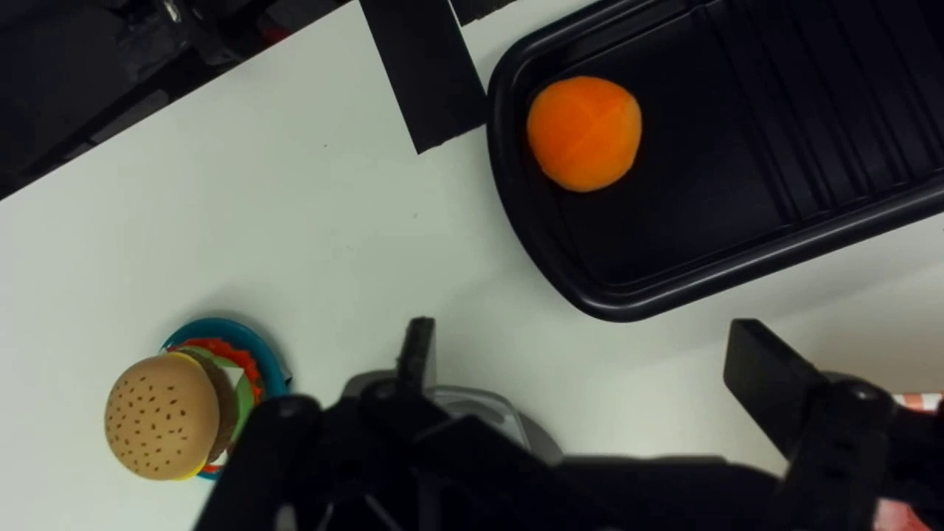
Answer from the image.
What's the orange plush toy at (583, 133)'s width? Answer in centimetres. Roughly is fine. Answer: 5 centimetres
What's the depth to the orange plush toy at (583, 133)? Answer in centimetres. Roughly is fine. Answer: 25 centimetres
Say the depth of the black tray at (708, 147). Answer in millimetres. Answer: 281 millimetres
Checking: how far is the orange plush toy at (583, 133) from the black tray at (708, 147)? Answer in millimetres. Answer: 75 millimetres
